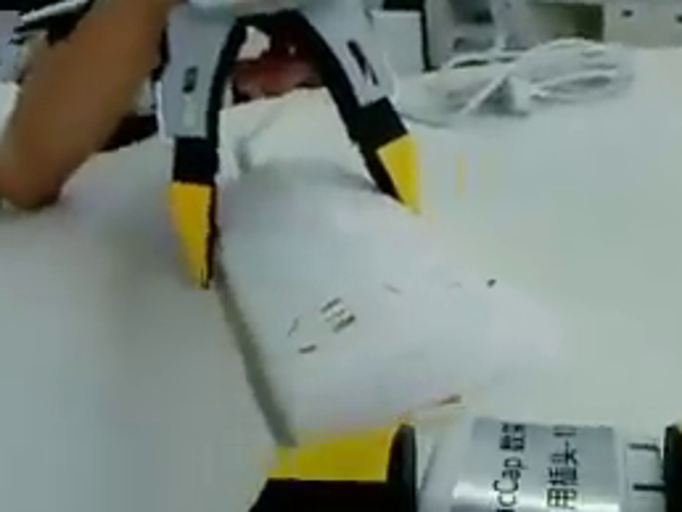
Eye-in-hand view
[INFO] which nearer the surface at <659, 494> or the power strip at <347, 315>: the surface at <659, 494>
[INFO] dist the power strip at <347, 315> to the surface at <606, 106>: 42.5 centimetres
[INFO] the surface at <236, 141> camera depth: 53.0 centimetres
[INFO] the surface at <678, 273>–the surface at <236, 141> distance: 42.3 centimetres
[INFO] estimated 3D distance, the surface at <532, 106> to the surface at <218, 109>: 35.2 centimetres
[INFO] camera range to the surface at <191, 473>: 16.2 centimetres
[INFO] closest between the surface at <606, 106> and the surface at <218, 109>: the surface at <218, 109>
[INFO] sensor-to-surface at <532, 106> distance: 50.3 centimetres
